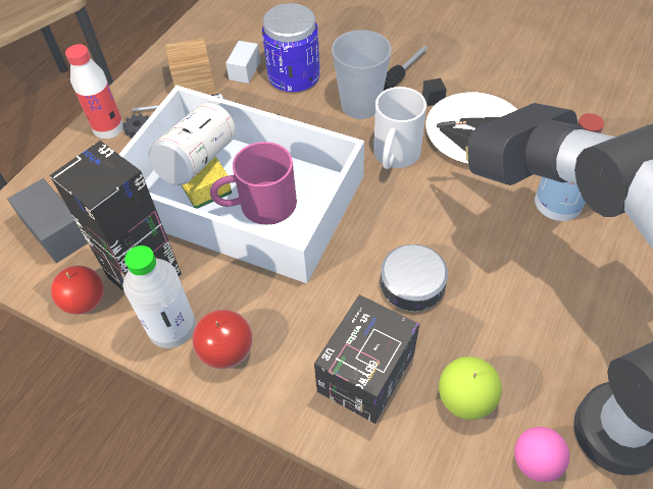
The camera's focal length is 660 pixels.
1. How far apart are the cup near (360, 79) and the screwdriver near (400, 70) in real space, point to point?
13.4 centimetres.
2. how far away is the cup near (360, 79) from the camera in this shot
95.8 centimetres.
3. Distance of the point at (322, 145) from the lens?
93.7 centimetres.
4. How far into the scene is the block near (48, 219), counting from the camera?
86.9 centimetres.
